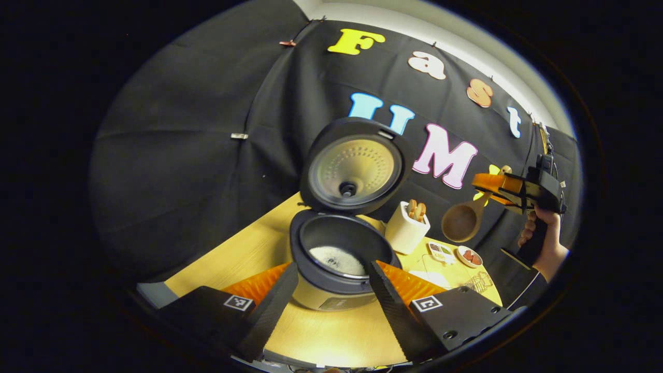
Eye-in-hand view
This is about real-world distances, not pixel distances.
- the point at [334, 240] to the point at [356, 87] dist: 793 mm
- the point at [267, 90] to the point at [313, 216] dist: 807 mm
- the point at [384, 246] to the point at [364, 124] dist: 299 mm
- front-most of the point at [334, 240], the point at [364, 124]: The point at [364, 124]
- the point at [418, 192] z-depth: 789 mm
